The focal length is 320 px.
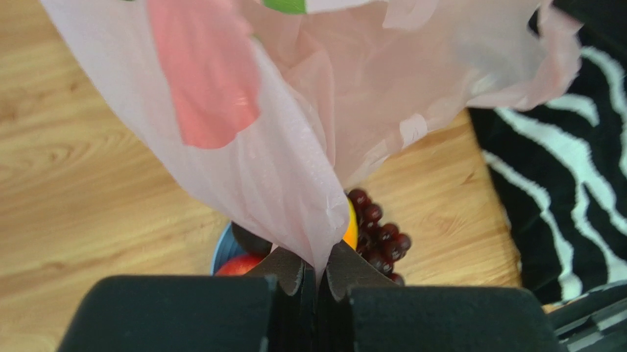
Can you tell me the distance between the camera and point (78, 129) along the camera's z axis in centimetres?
34.0

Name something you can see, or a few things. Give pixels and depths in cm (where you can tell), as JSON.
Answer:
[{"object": "blue plate", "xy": [220, 253], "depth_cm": 33.6}, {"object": "plastic bag", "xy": [331, 110]}, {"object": "grapes", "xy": [376, 231], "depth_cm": 33.0}, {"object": "apple", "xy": [237, 265], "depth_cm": 29.3}]

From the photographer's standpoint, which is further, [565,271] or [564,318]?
[564,318]

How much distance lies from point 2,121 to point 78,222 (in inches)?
5.13

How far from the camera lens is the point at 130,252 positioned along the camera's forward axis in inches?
13.43

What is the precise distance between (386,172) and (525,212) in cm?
17.8

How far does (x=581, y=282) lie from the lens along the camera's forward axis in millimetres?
387

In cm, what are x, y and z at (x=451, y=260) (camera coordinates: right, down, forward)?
(16.8, 10.4, 40.0)

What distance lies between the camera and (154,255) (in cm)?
34.5

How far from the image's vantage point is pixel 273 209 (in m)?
0.12

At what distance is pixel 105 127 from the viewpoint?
0.34m

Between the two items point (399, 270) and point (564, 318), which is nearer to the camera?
point (399, 270)

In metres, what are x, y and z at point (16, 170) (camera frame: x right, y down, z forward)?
(-0.315, -0.009, 0.328)

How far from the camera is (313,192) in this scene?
110 mm

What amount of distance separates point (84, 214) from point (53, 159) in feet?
0.22

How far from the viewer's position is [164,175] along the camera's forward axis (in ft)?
1.16

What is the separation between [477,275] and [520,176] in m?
0.14

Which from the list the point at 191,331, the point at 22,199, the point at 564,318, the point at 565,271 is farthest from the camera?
the point at 564,318
